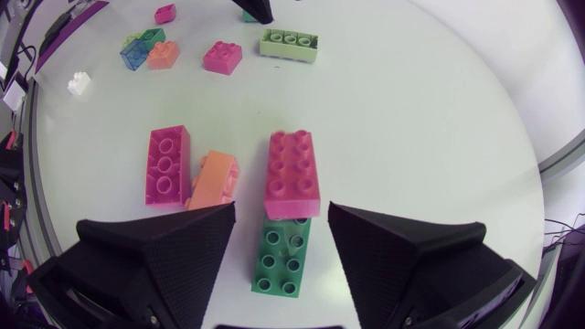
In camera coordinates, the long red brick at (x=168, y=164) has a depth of 5.7 inches.
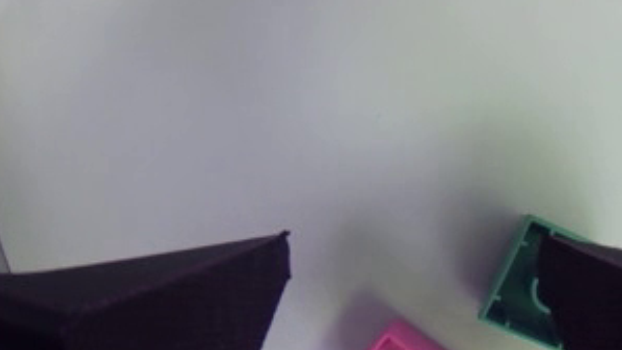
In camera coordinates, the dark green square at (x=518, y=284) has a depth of 4.7 inches.
